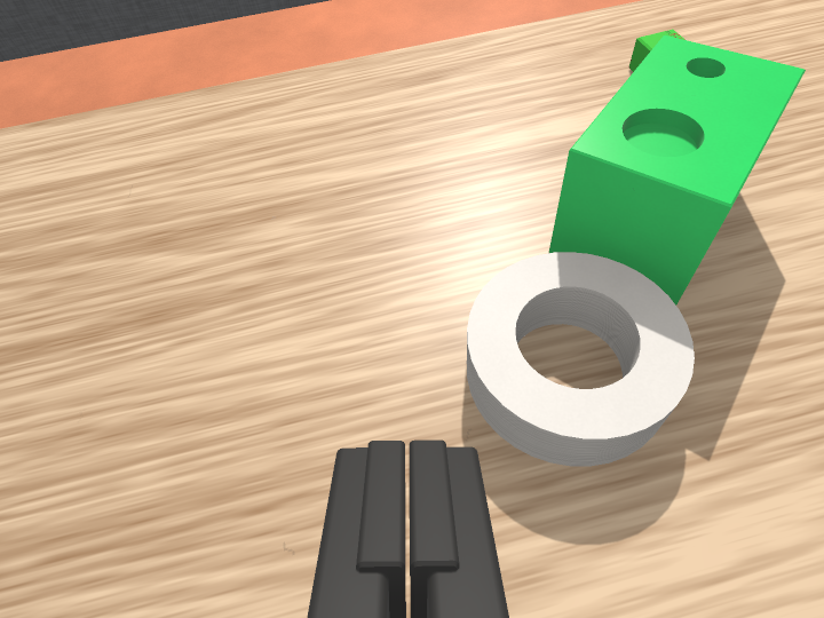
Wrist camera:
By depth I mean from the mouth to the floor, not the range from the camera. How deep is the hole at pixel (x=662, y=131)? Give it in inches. 0.2 inches.
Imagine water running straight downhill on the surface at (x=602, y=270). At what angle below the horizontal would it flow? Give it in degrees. 0 degrees.
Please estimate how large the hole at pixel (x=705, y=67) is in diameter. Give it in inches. 0.4 inches.
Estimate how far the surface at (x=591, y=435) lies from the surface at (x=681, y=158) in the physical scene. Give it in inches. 2.9 inches.
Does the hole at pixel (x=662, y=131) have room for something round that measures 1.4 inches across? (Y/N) N.
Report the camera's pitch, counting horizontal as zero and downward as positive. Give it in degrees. 54 degrees.
